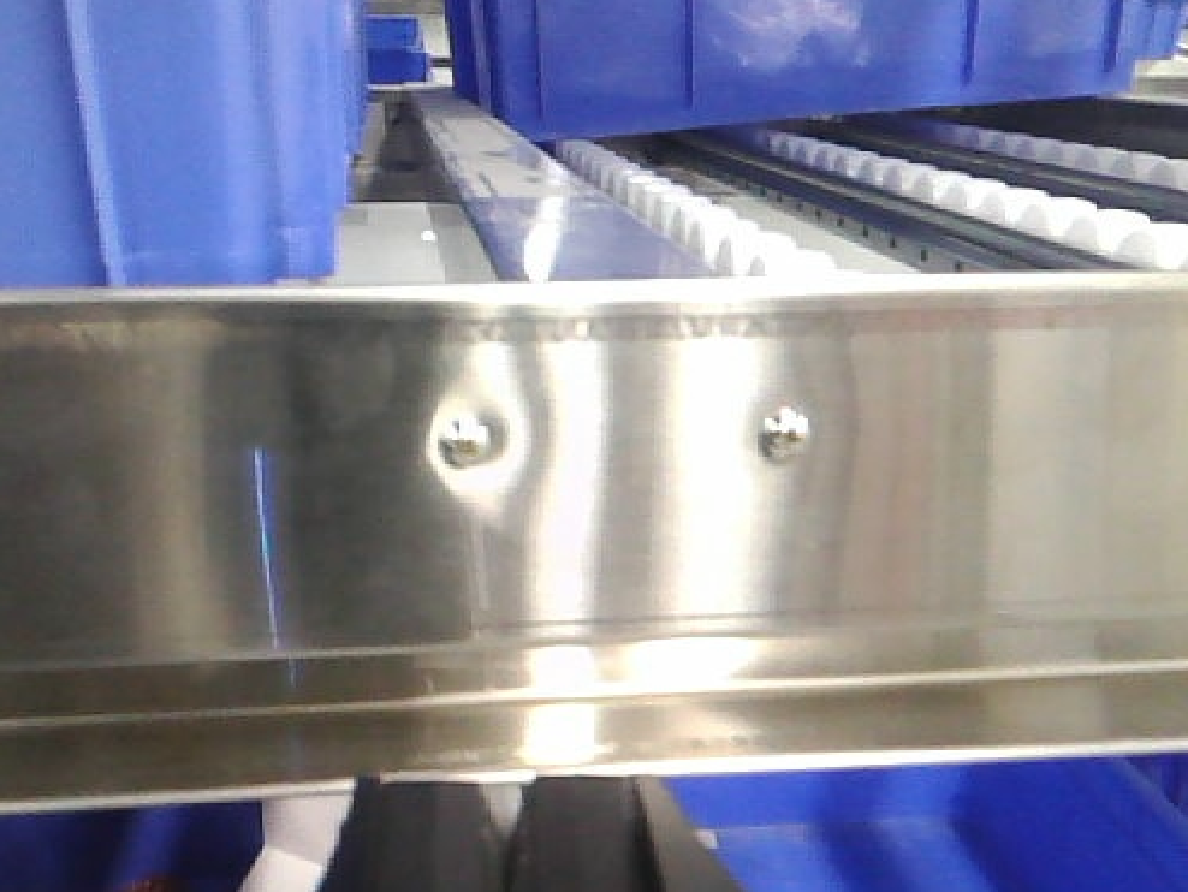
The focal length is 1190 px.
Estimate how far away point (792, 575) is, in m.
0.230
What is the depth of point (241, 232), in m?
0.204
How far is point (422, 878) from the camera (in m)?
0.092
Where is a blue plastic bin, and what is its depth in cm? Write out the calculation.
Position in the image: (563, 66)
Edge pixels: (455, 67), (1133, 67)
Apparent size = 1133 - 455 = 678 px
Physical size ≈ 47.6 cm
Distance from the camera = focal length · physical size / apparent size = 1190 · 47.6 / 678 = 83.5 cm
